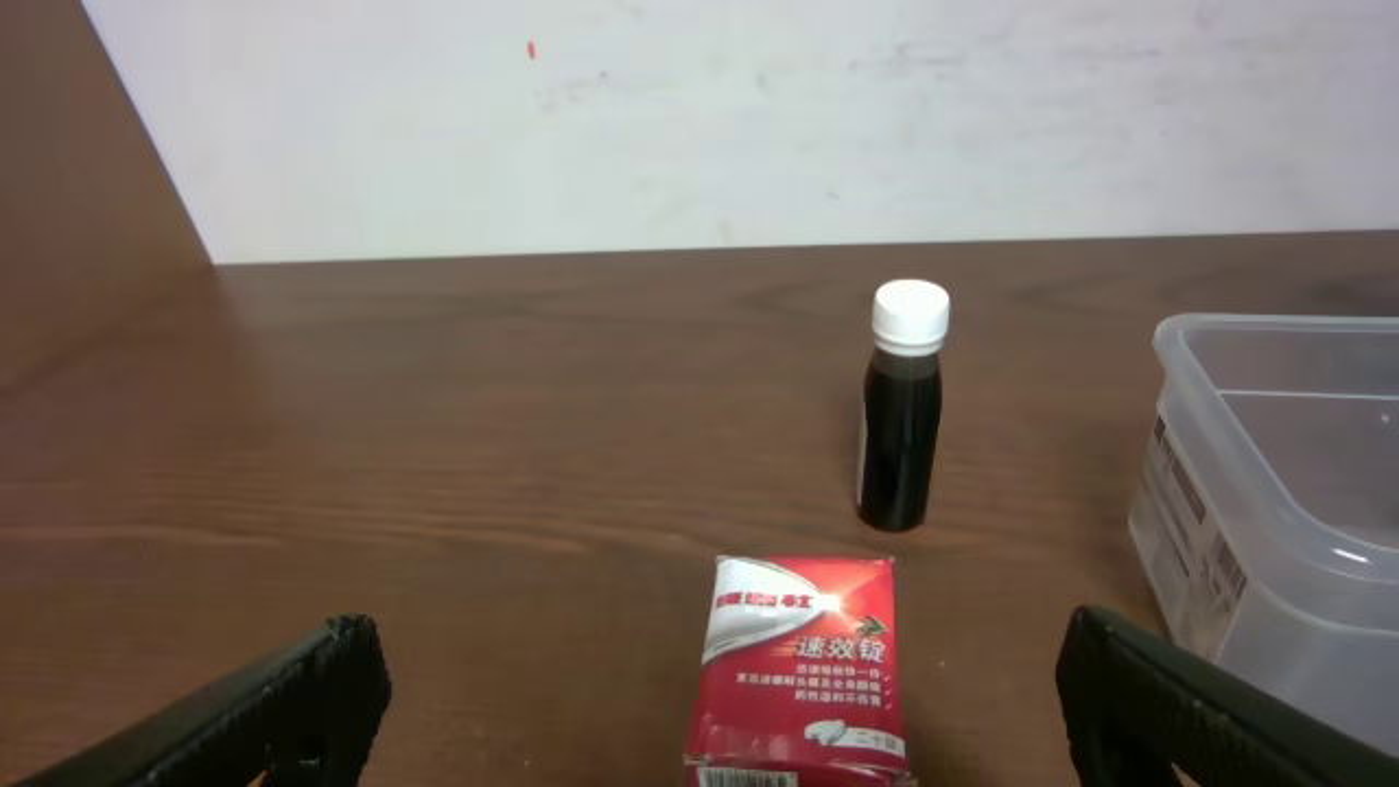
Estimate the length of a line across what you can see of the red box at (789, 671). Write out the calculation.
Real size ≈ 6.4 cm
Edges: (702, 671), (897, 671)
Apparent size = 897 - 702 = 195 px
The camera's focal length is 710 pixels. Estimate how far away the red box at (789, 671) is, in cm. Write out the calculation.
Distance = focal length · real size / apparent size = 710 · 6.4 / 195 = 23.3 cm
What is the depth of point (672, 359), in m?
0.472
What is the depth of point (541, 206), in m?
0.607
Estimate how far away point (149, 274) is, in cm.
62.2
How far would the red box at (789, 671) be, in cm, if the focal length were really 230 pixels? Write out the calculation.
Distance = focal length · real size / apparent size = 230 · 6.4 / 195 = 7.5 cm
